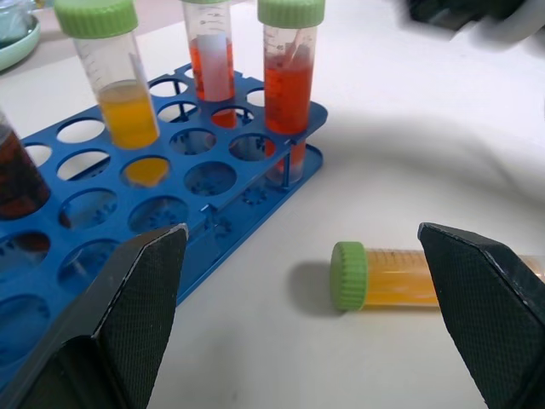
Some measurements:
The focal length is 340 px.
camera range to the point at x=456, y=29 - 0.155 meters.
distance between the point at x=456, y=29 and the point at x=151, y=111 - 0.163 meters.
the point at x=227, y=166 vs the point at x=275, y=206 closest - The point at x=227, y=166.
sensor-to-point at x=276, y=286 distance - 0.185 meters.
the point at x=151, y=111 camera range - 0.194 meters.
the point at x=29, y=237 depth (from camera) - 0.160 meters.
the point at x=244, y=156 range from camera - 0.206 meters.
